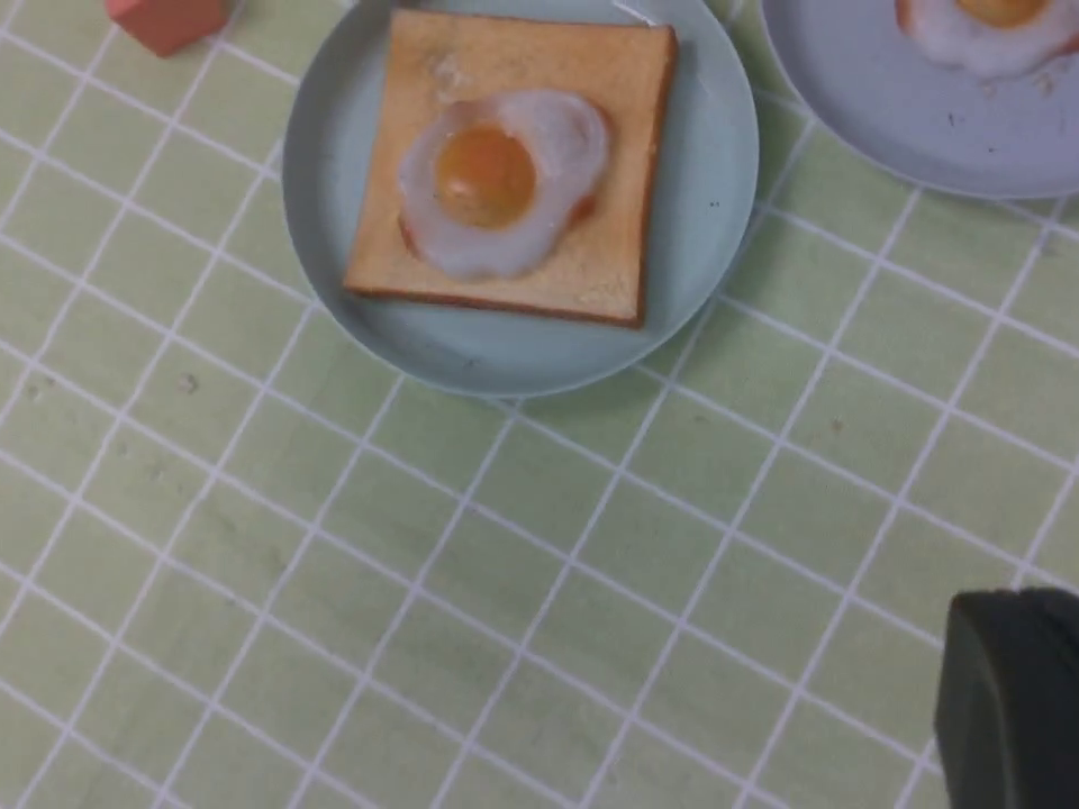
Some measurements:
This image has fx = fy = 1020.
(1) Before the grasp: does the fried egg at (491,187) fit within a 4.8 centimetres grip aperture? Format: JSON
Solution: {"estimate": false}
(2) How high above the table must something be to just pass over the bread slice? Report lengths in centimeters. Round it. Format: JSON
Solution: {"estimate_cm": 2}
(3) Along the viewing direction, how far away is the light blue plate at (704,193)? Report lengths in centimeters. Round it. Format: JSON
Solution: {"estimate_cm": 40}
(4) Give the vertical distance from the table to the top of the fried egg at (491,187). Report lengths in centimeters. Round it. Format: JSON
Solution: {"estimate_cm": 3}
